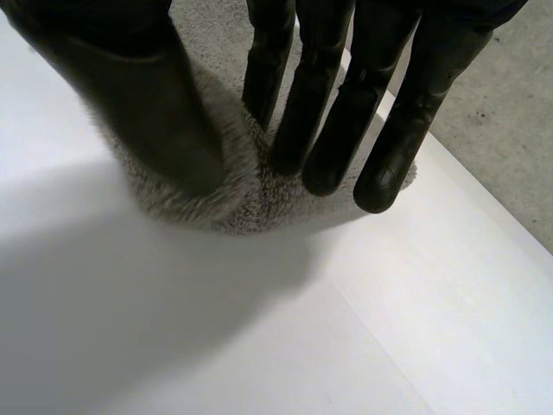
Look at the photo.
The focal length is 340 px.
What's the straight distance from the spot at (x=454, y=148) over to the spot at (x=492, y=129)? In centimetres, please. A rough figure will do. 6 centimetres
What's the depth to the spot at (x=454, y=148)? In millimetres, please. 607 millimetres
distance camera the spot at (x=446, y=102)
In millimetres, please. 599 millimetres
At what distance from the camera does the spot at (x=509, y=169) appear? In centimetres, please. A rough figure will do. 57 centimetres
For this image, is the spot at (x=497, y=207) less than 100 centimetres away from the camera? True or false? True
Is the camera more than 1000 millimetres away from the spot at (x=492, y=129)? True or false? False
